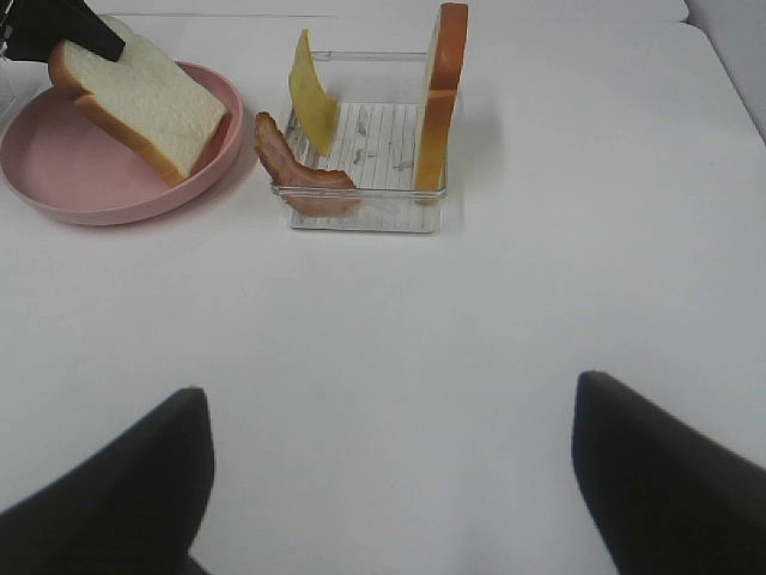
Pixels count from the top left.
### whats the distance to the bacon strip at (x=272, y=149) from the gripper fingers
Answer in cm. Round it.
I'd put it at 35 cm.

